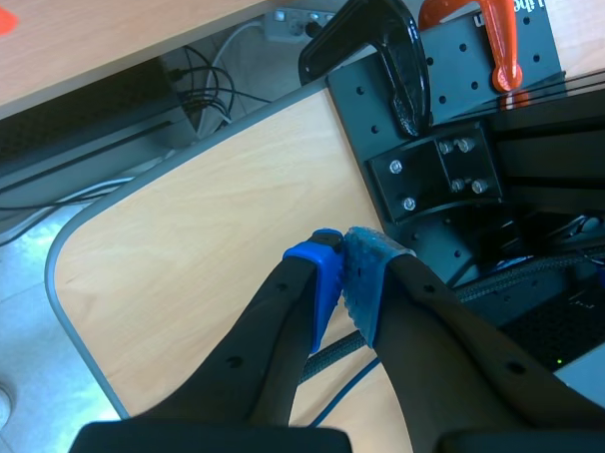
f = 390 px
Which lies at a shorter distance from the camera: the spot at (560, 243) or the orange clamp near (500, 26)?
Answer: the spot at (560, 243)
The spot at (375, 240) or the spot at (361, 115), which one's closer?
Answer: the spot at (375, 240)
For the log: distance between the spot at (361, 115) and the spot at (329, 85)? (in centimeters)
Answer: 3.2 cm
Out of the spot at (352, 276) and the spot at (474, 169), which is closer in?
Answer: the spot at (352, 276)
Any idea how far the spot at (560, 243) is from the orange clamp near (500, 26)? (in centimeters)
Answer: 16.9 cm
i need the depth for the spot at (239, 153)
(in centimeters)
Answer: 28.4 cm
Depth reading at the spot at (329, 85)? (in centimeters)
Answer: 28.7 cm
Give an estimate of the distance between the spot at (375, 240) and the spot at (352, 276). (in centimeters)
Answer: 1.5 cm
